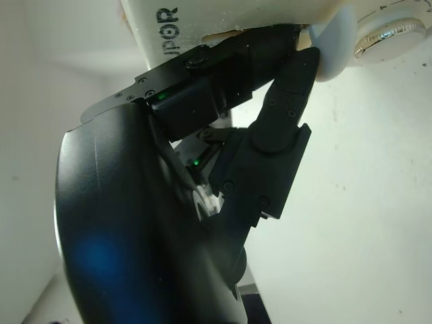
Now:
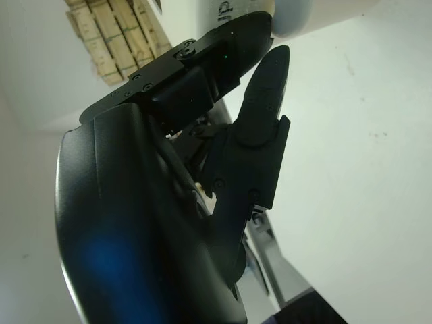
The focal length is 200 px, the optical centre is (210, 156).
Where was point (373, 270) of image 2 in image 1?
out of view
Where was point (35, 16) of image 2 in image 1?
out of view
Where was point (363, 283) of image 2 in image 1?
out of view
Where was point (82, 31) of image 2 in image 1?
out of view
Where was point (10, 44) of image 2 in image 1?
out of view
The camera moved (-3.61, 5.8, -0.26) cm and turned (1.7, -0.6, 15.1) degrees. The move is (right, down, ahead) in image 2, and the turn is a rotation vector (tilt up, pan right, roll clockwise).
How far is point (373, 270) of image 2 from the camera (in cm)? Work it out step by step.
Same point in image 1: out of view, so can't triangulate
Depth ≈ 30.5 cm
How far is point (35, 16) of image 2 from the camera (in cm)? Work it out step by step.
Same point in image 1: out of view, so can't triangulate
Depth ≈ 205.1 cm
